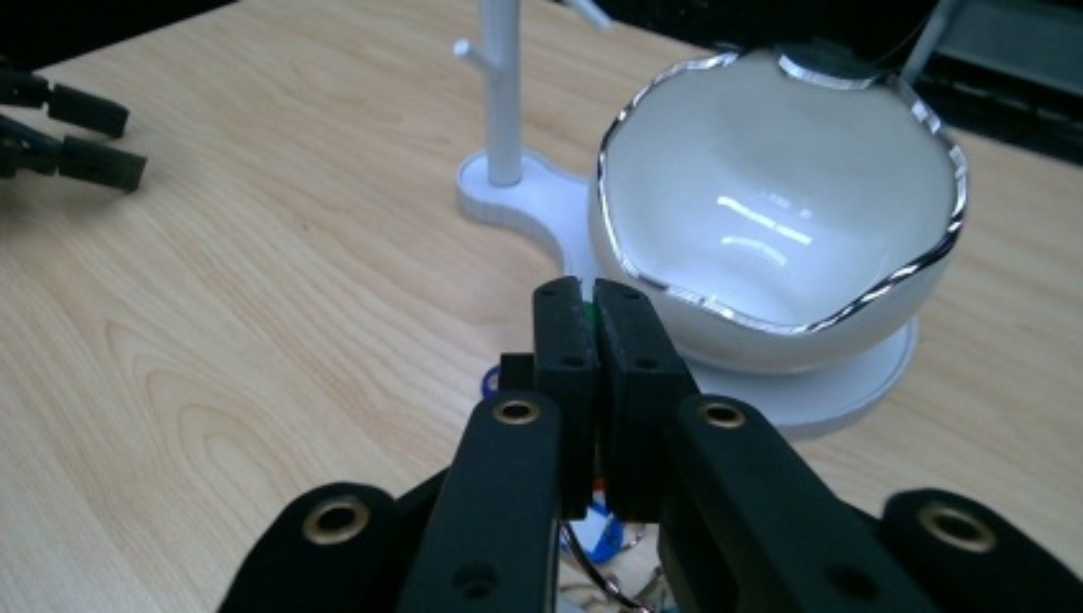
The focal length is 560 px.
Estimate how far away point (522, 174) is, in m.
0.330
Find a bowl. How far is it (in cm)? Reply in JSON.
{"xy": [780, 185], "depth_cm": 25.9}
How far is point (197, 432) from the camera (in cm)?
23.8
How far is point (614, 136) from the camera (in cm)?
22.4
